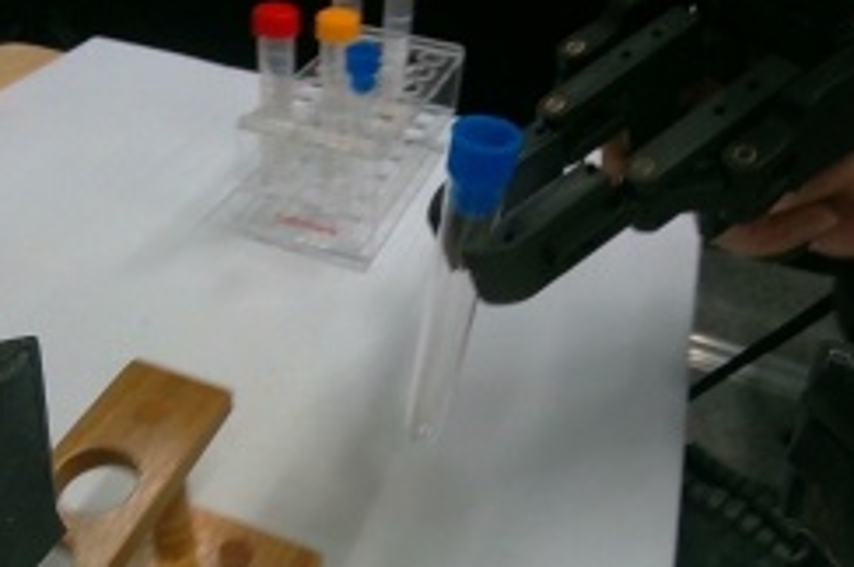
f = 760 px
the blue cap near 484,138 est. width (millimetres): 14
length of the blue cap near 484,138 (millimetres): 24
